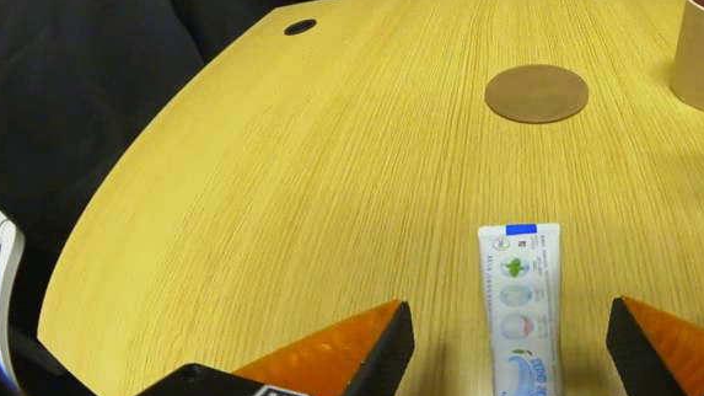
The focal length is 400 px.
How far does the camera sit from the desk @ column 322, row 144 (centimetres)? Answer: Roughly 32.8 cm
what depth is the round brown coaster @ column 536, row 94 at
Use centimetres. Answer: Roughly 28.2 cm
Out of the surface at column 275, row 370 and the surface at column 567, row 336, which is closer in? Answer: The surface at column 275, row 370
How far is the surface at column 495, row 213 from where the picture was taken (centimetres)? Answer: Roughly 22.6 cm
